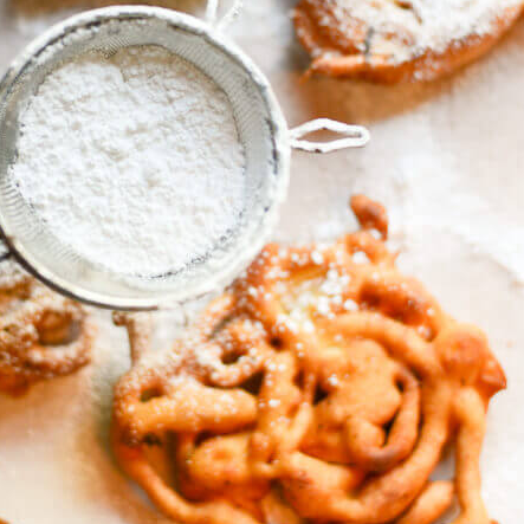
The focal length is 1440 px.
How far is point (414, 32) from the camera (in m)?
0.410
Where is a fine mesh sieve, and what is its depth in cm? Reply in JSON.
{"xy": [250, 130], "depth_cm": 37.0}
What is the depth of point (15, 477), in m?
0.401
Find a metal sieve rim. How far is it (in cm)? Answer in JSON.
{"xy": [243, 241], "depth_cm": 36.1}
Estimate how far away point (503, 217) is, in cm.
42.1
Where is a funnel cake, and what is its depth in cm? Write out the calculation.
Location: (318, 416)
Opposite edges: (112, 424), (485, 409)
Size in pixels = sqrt((485 - 112)**2 + (424 - 409)**2) = 373 px
Actual size ~ 10.2 cm
Depth = focal length * actual size / size in pixels = 1440 * 10.2 / 373 = 39.4 cm
